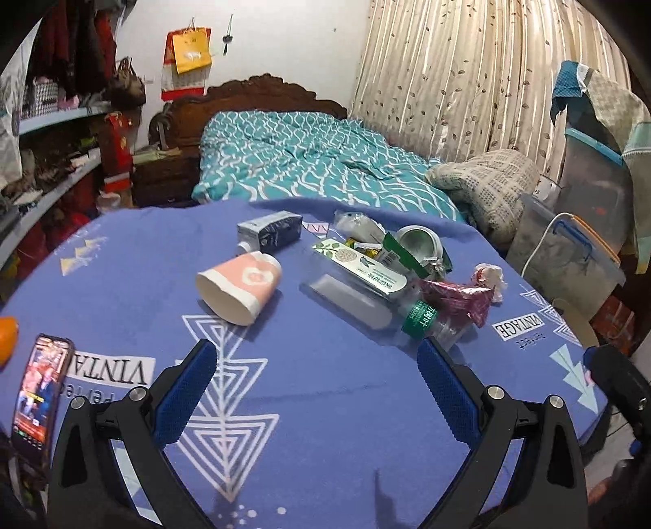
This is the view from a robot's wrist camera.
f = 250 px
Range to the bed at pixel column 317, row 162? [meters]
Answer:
About 1.095 m.
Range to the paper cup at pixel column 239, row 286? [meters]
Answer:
About 0.255 m.
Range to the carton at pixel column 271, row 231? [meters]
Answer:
About 0.372 m.
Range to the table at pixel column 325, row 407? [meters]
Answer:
About 0.200 m.
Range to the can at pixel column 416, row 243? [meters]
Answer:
About 0.284 m.
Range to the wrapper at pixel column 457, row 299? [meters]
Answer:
About 0.227 m.
